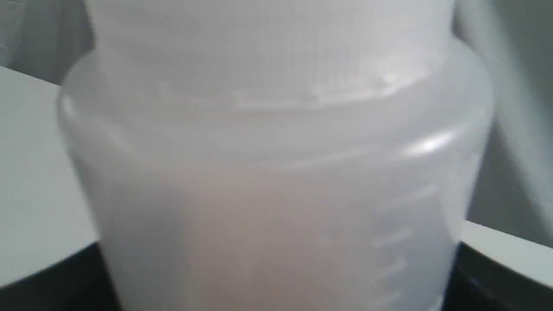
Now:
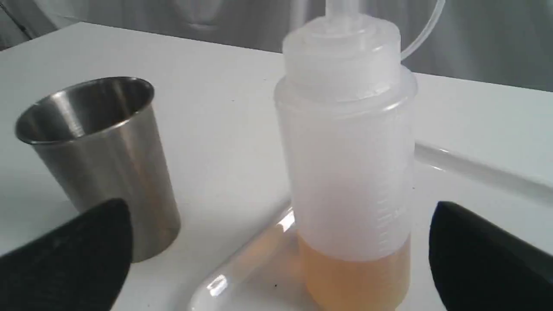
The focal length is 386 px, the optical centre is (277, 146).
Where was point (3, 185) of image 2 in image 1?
out of view
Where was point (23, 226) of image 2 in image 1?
out of view
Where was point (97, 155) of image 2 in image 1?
out of view
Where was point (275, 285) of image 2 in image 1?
out of view
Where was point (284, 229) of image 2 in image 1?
out of view
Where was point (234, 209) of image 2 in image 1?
out of view
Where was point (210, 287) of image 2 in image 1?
out of view
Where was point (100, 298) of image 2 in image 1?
on the gripper
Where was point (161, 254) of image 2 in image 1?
out of view
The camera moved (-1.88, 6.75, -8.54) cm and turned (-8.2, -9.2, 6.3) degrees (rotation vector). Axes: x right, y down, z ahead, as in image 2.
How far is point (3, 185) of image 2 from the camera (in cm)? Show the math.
Match in image 1: out of view, so can't triangulate
Depth ~ 38.3 cm
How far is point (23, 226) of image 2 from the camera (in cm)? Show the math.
Match in image 1: out of view, so can't triangulate
Depth ~ 33.3 cm
